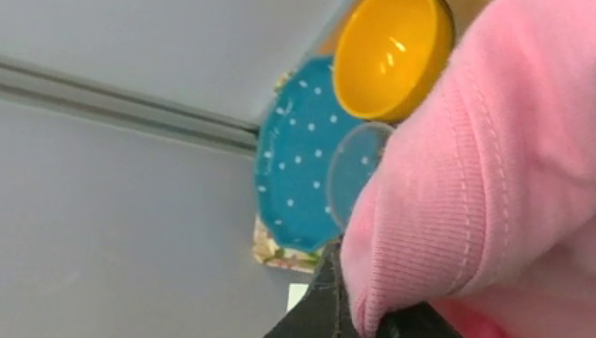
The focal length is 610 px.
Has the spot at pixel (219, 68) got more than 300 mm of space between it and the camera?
yes
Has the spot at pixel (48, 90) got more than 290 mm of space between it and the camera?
yes
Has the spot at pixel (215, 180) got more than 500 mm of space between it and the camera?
yes
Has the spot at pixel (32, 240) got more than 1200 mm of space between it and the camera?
no
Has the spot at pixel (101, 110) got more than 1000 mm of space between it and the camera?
no
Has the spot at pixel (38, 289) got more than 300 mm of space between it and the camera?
yes
